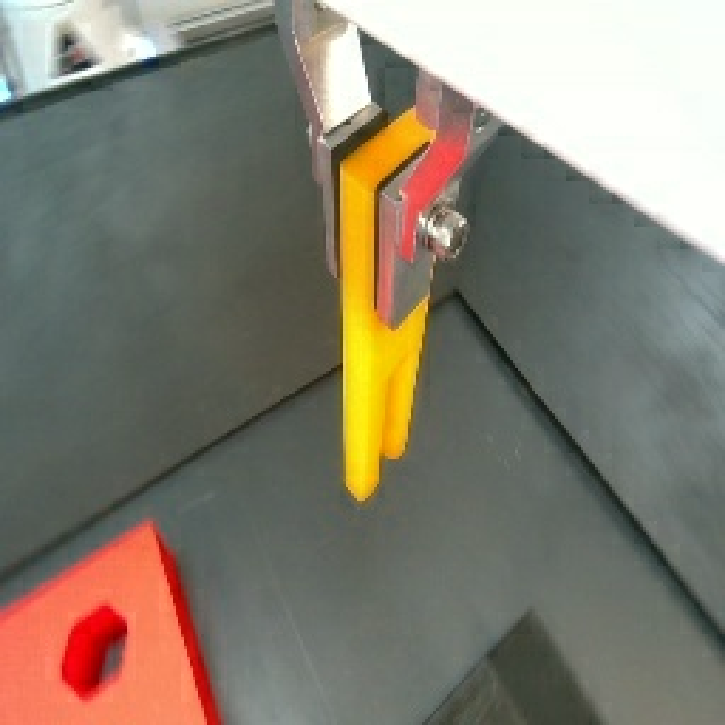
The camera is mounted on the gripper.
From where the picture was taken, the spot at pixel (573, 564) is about 13.0 in away.
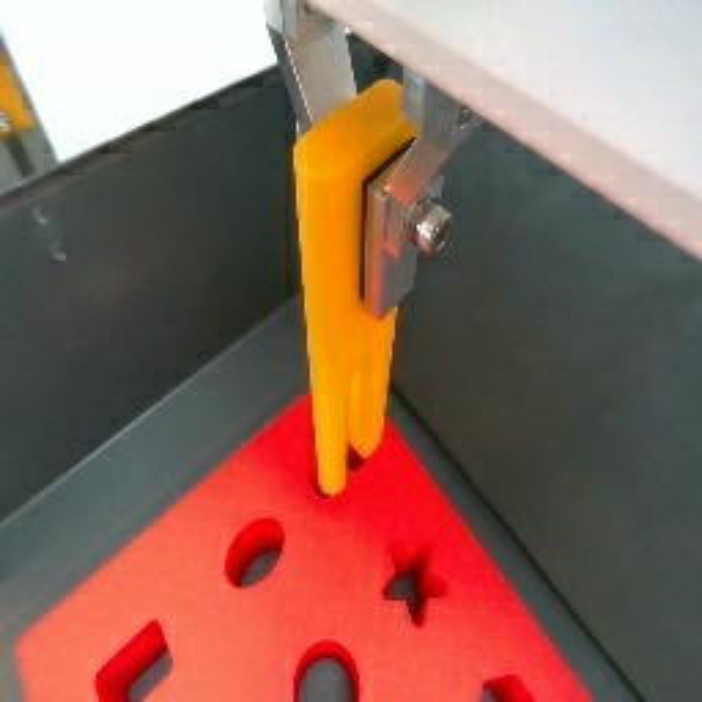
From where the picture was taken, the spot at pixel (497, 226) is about 12.4 in away.
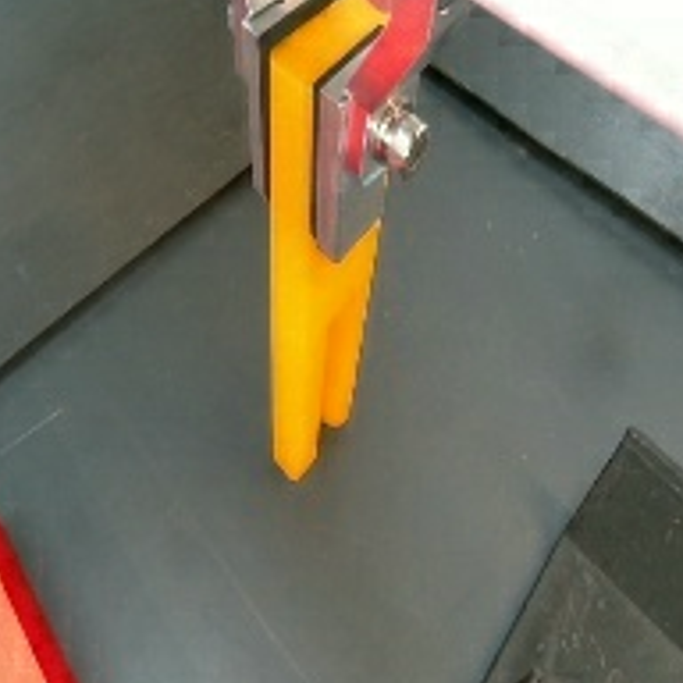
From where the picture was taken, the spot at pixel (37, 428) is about 9.2 in away.
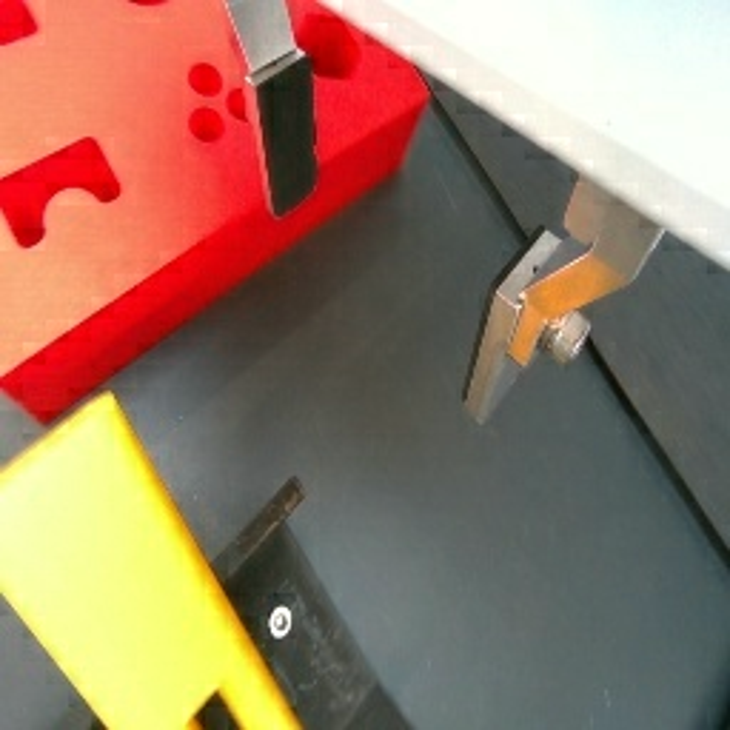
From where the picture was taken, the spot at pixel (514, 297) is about 3.9 in away.
